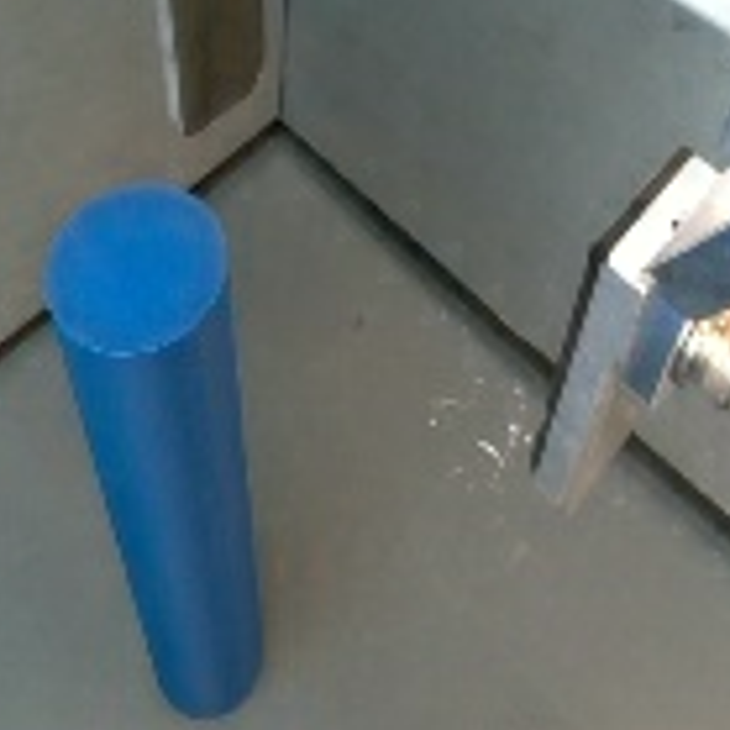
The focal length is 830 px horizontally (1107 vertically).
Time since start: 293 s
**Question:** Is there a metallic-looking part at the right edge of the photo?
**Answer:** Yes, a metallic-looking part comes in from the right edge.

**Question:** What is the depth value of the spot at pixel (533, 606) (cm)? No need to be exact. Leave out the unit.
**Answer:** 31

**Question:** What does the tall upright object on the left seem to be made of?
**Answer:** Probably plastic

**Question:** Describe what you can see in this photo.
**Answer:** A tall blue cylinder stands upright on a grey surface, with grey panels meeting in a corner behind it. On the right, a metallic piece, probably part of a gripper, reaches into view. There are some small bright marks or flecks on the surface near it.

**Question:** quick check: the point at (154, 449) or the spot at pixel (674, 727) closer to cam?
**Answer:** point at (154, 449)

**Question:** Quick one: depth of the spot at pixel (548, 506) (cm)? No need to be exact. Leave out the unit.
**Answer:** 33

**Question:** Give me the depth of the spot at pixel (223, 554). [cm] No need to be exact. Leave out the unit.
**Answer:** 23

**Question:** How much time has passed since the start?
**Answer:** 293 seconds have passed since the start.

